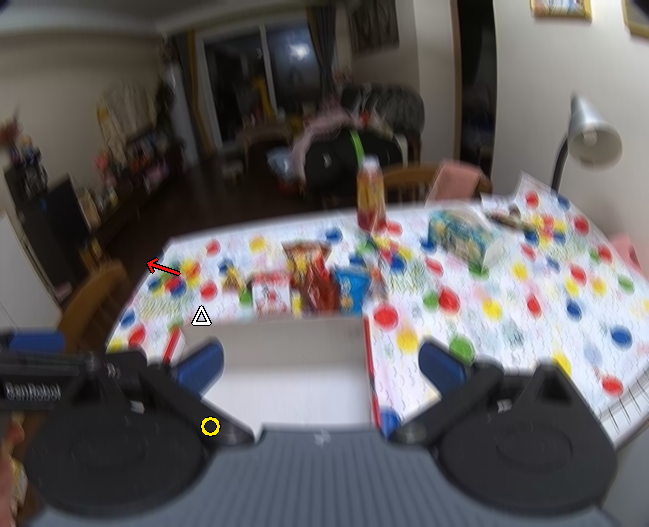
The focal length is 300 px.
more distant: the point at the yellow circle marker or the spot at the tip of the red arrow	the spot at the tip of the red arrow
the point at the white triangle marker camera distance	0.58 m
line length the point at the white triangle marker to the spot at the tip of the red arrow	1.94 m
